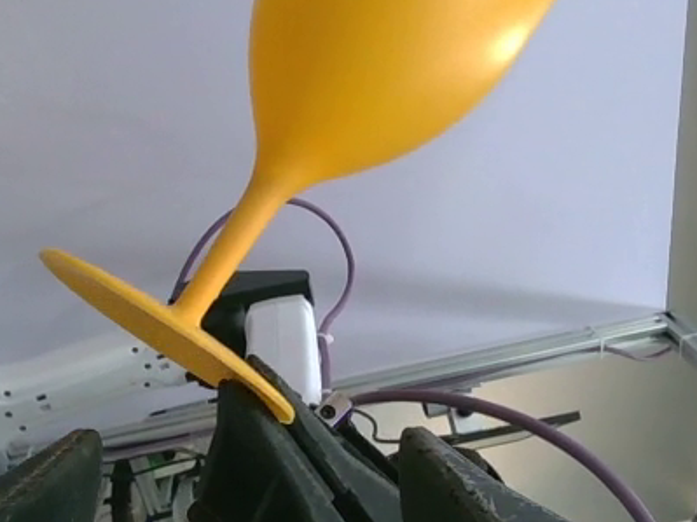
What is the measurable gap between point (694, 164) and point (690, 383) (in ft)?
3.529

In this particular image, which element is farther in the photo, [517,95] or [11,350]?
[11,350]

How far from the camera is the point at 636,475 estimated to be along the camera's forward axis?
3265 mm

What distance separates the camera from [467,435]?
76.9 cm

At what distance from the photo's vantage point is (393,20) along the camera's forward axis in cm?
16.4

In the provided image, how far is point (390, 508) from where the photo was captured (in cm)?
21.0

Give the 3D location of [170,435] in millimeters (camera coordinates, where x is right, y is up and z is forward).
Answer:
(-241, -236, 886)

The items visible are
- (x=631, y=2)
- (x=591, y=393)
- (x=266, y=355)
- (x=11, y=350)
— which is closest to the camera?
(x=266, y=355)

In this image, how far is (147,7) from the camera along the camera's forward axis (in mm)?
715

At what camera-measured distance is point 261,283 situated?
567 mm

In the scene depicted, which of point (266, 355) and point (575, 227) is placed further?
point (575, 227)

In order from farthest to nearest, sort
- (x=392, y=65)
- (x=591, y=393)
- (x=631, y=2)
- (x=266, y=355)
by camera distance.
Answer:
(x=591, y=393) → (x=631, y=2) → (x=266, y=355) → (x=392, y=65)

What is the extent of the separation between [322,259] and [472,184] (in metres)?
0.200

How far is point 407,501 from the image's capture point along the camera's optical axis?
0.426ft

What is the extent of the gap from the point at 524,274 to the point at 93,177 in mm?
547

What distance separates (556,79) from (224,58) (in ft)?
1.205

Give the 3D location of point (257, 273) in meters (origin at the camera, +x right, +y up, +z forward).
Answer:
(-0.080, -0.011, 0.594)

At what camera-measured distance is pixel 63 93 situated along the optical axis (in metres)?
0.736

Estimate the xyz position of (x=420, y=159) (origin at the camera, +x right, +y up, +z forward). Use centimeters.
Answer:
(8.1, 11.6, 81.4)

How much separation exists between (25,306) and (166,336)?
2.526 ft

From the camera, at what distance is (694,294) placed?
8.935ft

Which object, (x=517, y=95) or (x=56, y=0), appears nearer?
(x=56, y=0)
